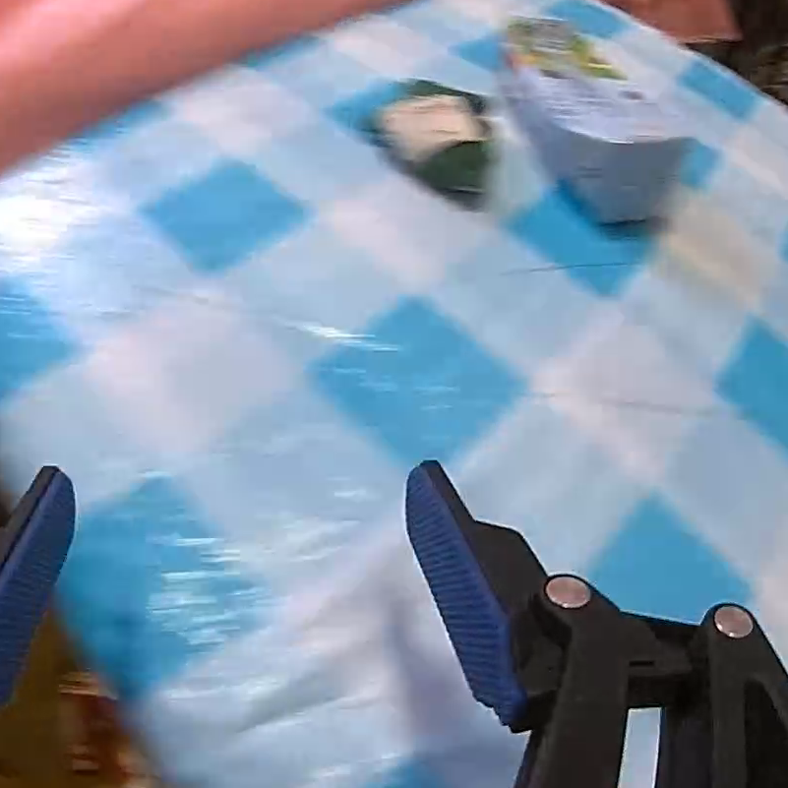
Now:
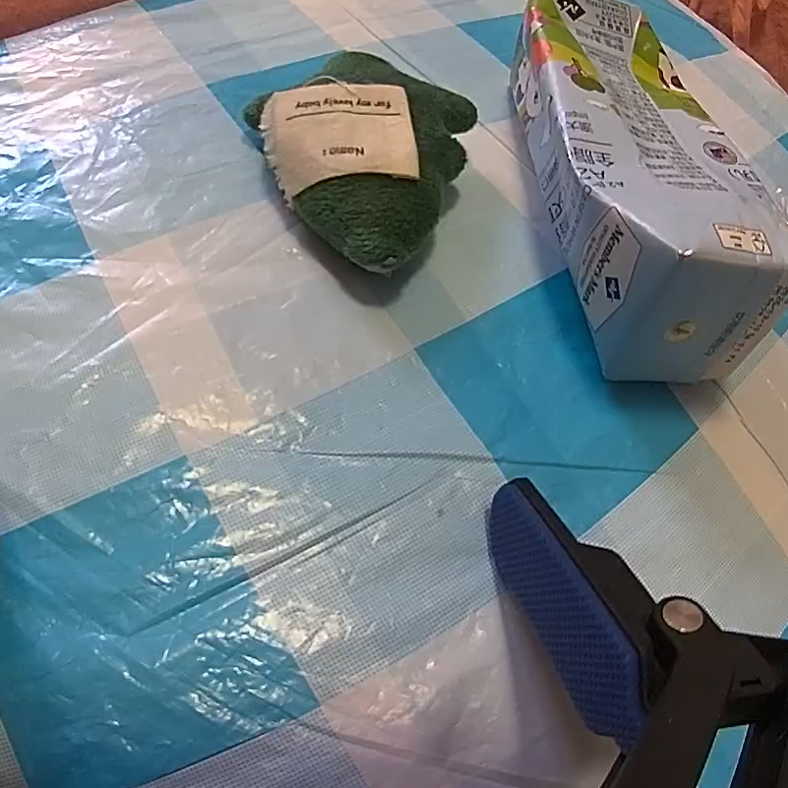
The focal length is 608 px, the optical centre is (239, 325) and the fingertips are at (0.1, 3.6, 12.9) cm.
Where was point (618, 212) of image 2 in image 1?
[583, 134]
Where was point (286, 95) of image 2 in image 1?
[392, 108]
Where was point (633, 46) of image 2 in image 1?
[568, 46]
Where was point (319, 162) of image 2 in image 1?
[427, 140]
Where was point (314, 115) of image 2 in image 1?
[416, 115]
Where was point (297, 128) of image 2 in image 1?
[409, 124]
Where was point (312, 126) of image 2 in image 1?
[417, 122]
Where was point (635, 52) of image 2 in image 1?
[570, 49]
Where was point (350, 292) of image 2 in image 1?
[461, 206]
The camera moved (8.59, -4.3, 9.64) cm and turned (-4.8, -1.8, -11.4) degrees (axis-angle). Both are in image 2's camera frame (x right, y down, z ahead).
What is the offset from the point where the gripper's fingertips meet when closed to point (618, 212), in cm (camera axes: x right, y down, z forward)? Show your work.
Match in image 1: (583, 134)
Lens distortion: too large to triangulate
Depth ≈ 10.5 cm
Right of the camera ≈ 7.7 cm
Down from the camera ≈ -2.3 cm
Offset = (right, down, depth) - fingertips = (7.7, -2.3, 10.5) - (0.1, 3.6, 12.9) = (7.6, -5.9, -2.4) cm
Between the fingers? no
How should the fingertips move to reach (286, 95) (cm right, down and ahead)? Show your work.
Match in image 1: (392, 108)
Lens distortion: too large to triangulate
Depth ≈ 14.7 cm
Right of the camera ≈ 1.2 cm
Down from the camera ≈ -5.9 cm
Offset = (right, down, depth) - fingertips = (1.2, -5.9, 14.7) - (0.1, 3.6, 12.9) = (1.1, -9.5, 1.8) cm
Between the fingers? no
